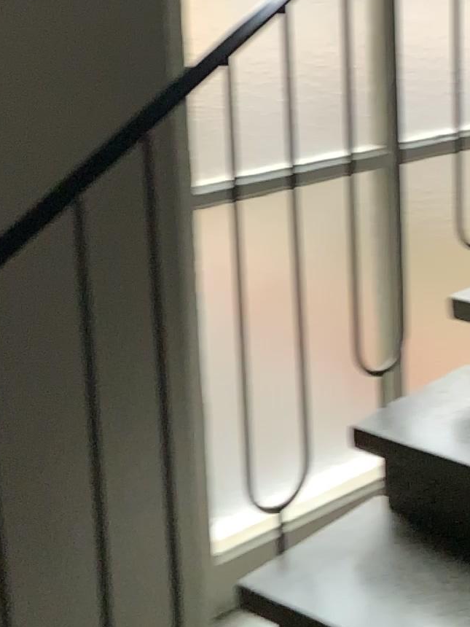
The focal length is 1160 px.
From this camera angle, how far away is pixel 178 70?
1.97m

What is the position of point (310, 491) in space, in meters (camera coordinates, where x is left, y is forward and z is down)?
(-0.18, 2.82, 0.41)

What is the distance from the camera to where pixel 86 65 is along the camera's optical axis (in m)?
1.96

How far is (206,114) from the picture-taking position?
7.87 feet

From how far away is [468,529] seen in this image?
2.04 m

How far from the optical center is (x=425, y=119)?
3.00m

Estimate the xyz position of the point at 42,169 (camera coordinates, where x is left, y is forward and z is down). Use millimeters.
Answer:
(322, 1944, -241)

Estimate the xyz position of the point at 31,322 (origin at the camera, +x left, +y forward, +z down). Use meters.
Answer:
(0.34, 2.01, 0.01)

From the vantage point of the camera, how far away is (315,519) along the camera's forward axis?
110 inches

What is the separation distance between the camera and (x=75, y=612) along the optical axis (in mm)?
2161

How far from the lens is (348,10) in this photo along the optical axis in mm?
2585

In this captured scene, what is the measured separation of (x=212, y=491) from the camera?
8.31 feet
